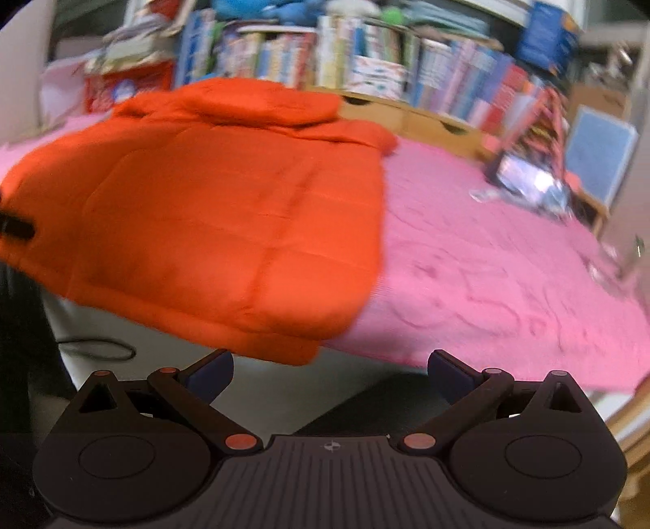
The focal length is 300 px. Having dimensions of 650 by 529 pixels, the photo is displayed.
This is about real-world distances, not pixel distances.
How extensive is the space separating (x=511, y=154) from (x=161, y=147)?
1.866ft

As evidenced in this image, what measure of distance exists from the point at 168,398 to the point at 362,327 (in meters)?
0.121

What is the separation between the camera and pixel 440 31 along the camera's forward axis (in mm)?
517

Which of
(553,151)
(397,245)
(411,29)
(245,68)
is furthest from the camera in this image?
(245,68)

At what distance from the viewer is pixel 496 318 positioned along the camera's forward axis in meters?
0.179

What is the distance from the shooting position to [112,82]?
0.575m

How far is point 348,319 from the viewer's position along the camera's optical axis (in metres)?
0.160

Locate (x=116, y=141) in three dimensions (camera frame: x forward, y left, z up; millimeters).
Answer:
(241, 230, 149)

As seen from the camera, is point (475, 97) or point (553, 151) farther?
point (475, 97)

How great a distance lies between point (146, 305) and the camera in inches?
6.24

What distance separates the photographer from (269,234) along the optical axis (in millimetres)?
168

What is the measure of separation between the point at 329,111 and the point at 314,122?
0.035m

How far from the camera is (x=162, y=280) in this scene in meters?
0.156

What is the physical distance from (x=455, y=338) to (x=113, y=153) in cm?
32.2

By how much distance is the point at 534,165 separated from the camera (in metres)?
0.456

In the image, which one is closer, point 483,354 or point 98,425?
point 98,425

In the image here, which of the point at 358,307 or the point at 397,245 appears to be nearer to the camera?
the point at 358,307

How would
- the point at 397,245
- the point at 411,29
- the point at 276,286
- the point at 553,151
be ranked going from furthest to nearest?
the point at 411,29 → the point at 553,151 → the point at 397,245 → the point at 276,286

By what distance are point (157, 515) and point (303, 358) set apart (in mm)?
132

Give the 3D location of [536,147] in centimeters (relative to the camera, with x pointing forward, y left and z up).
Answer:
(44.9, -39.5, 25.8)

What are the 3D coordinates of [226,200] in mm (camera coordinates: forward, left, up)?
(182, 67, 52)

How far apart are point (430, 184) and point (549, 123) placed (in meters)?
0.328

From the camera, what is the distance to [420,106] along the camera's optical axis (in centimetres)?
61.6
